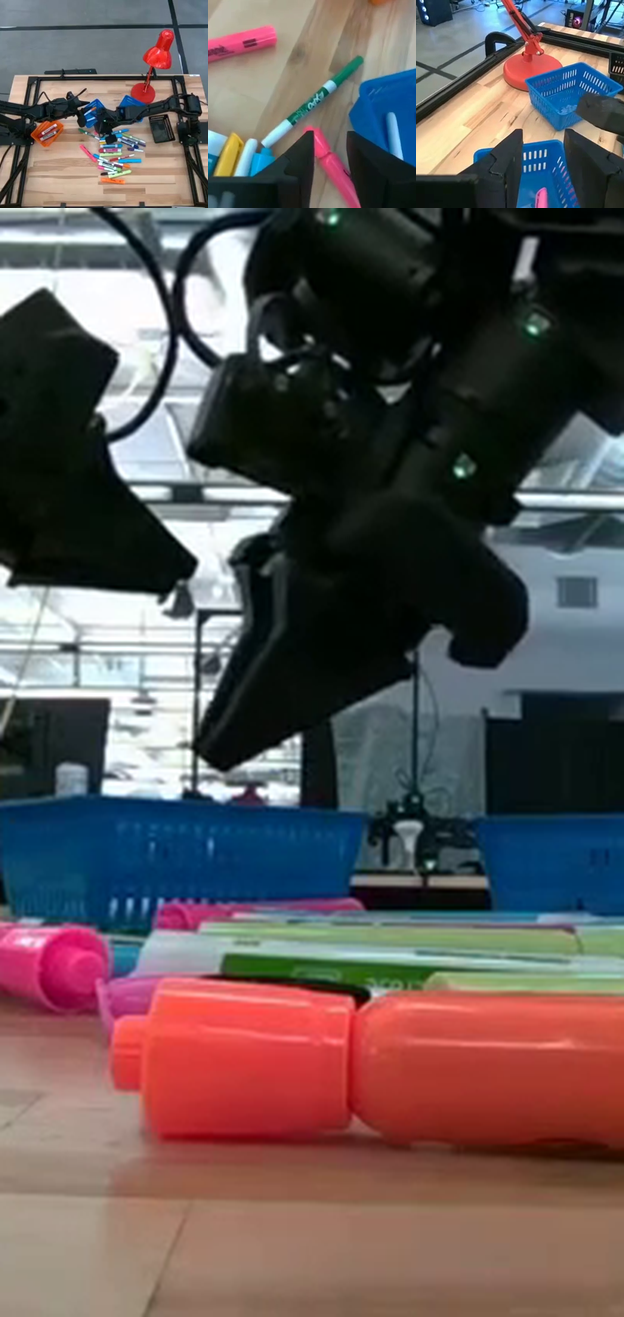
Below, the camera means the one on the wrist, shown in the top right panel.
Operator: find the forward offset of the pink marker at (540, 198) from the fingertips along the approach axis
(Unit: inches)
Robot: 3.2 inches
